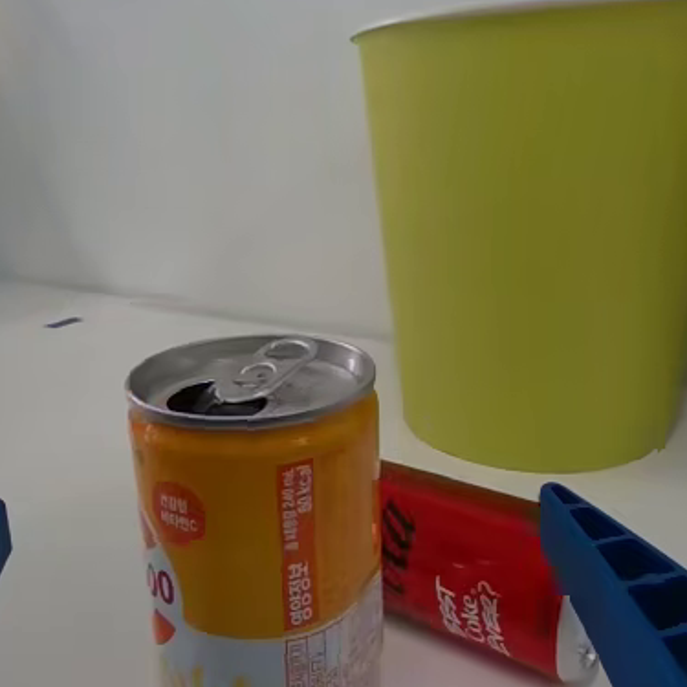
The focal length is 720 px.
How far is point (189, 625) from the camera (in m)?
0.140
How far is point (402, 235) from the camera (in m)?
0.382
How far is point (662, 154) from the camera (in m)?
0.319
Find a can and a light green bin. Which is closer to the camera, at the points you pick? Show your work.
Can: at (259, 512), depth: about 12.9 cm
Light green bin: at (546, 222), depth: about 33.2 cm
Compare the depths: 12.9 < 33.2
Closer: can
